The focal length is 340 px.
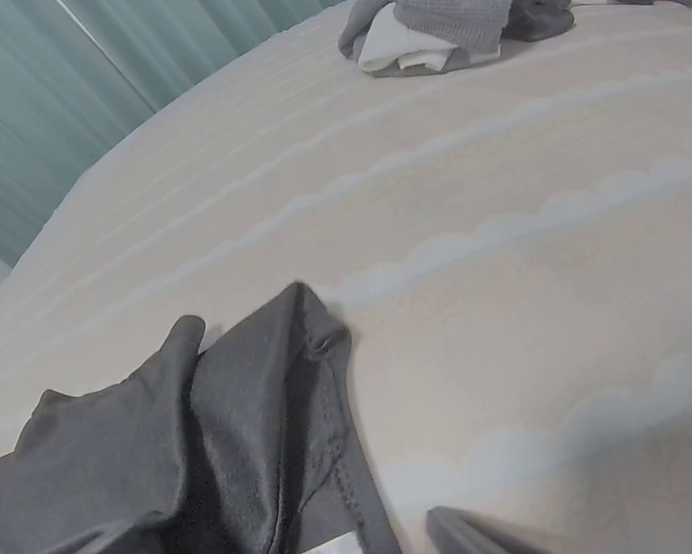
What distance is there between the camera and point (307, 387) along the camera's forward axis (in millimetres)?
109

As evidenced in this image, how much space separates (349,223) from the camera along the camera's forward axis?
0.553ft

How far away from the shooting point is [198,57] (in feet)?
3.907

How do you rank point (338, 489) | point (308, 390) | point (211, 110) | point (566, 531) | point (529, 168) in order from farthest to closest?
1. point (211, 110)
2. point (529, 168)
3. point (308, 390)
4. point (338, 489)
5. point (566, 531)

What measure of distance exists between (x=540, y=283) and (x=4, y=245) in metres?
2.737

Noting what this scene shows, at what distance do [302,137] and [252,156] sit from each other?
49 mm

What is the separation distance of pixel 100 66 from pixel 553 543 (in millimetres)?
1759

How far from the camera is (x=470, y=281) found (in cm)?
12.2

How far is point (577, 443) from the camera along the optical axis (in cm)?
7.6

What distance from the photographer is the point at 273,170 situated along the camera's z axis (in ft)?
0.802

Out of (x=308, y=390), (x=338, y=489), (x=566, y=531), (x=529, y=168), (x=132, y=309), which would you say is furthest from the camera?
(x=132, y=309)

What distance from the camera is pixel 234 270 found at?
182mm

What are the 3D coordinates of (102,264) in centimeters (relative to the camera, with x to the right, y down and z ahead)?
(-24.3, -2.3, 29.6)

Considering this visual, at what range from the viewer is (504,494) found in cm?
7.4

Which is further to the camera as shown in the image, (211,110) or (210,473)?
(211,110)

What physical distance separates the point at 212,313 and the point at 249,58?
34.83 inches

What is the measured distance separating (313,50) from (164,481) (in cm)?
58.7

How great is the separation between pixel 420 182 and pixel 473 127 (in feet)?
0.170

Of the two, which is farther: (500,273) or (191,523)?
(500,273)

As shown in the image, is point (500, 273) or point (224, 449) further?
point (500, 273)

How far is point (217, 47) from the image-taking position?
1180 millimetres

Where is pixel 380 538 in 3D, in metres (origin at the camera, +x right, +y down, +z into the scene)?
(0.012, 0.068, 0.075)

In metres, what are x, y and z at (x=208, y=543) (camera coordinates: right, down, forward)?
(-0.039, 0.080, 0.078)
